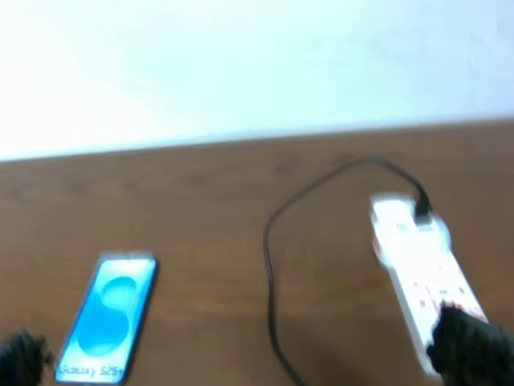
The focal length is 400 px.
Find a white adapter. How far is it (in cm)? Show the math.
Position in the image: (412, 244)
Opposite edges: (395, 289), (457, 264)
Apparent span = √((457 - 395)² + (289 - 264)²) = 67 px
Real span ≈ 6.7 cm
Distance = focal length · real span / apparent span = 400 · 6.7 / 67 = 40.0 cm
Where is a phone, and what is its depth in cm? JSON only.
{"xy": [98, 351], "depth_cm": 39.2}
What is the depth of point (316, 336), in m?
0.383
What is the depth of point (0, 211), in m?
0.610
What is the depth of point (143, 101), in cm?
64.0
